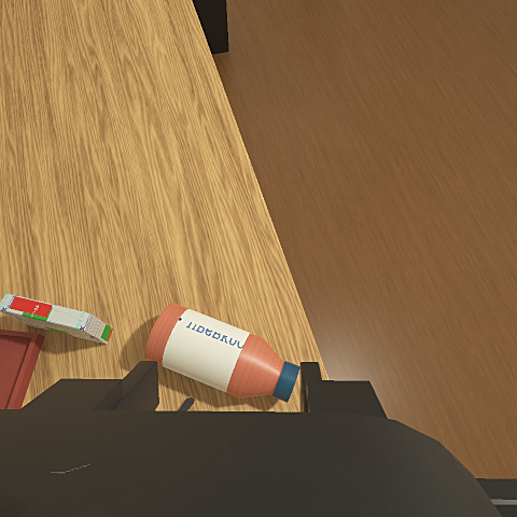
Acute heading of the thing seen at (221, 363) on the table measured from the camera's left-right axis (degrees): 22
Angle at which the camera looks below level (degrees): 67
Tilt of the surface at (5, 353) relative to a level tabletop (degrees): 0
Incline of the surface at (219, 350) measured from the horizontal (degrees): 1
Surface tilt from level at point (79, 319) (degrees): 0
